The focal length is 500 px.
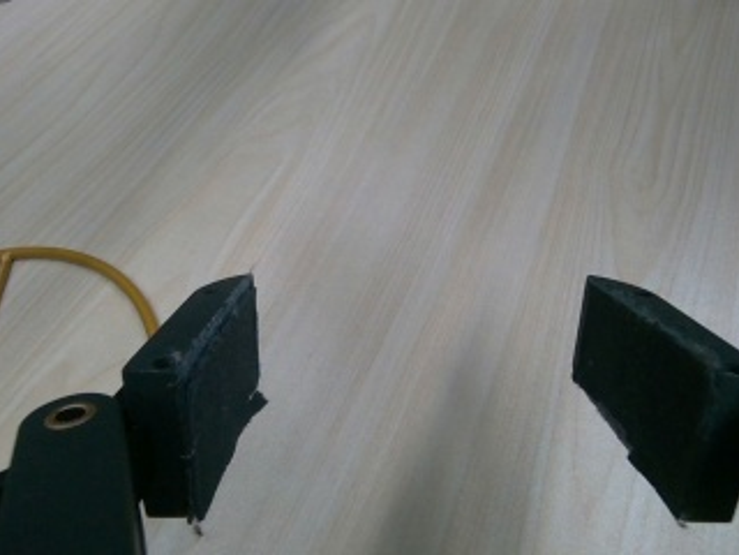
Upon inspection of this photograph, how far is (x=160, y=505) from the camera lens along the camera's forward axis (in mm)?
73

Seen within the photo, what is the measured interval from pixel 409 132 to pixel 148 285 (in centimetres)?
13.8

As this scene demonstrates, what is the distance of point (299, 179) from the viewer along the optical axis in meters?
0.232

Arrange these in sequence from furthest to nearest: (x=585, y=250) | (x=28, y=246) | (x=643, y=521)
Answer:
(x=28, y=246) > (x=585, y=250) > (x=643, y=521)

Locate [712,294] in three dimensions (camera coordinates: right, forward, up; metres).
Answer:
(0.127, 0.183, -0.006)

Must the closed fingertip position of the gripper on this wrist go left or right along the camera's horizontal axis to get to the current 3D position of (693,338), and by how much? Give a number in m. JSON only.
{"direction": "right", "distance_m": 0.037}

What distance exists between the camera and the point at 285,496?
0.520 feet

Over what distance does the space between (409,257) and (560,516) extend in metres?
0.105

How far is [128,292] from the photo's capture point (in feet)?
0.666

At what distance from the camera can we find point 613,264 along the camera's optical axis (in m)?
0.193

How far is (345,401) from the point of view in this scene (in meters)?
0.173

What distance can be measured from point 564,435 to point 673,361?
0.096 metres

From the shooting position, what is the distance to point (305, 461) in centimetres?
16.4

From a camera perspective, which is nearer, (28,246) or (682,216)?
(682,216)

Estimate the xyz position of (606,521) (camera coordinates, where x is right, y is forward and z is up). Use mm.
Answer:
(70, 146, -72)

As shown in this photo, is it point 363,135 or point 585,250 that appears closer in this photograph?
point 585,250

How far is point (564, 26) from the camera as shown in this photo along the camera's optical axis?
0.916 ft

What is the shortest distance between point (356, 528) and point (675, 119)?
0.743 feet

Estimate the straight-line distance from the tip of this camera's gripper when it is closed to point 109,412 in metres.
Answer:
0.066

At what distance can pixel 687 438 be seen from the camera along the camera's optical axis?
2.81 inches

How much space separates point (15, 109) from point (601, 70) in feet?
1.052

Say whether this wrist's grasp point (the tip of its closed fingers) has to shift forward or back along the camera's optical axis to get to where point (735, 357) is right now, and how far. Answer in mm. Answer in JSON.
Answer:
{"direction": "back", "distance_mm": 44}

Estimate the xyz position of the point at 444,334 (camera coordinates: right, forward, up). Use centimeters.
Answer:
(2.8, 18.4, -2.1)

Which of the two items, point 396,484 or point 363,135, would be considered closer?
point 396,484

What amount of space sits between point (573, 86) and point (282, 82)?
15.3 centimetres

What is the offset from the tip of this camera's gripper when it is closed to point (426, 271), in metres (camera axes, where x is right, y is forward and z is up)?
(0.011, 0.086, 0.009)

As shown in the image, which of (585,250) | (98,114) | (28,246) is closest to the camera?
(585,250)
